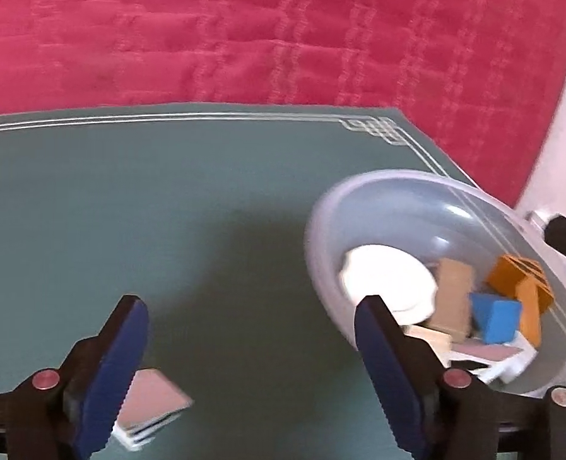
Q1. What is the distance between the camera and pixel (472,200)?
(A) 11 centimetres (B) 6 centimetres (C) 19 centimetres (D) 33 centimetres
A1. (D) 33 centimetres

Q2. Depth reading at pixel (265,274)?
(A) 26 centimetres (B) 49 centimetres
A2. (A) 26 centimetres

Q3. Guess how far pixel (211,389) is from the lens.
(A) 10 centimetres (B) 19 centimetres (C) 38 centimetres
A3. (B) 19 centimetres

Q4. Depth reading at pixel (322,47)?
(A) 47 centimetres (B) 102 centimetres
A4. (A) 47 centimetres

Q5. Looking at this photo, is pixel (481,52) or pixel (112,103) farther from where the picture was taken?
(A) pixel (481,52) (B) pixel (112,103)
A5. (A) pixel (481,52)

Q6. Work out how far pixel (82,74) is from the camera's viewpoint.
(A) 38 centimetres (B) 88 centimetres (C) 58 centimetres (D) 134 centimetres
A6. (A) 38 centimetres

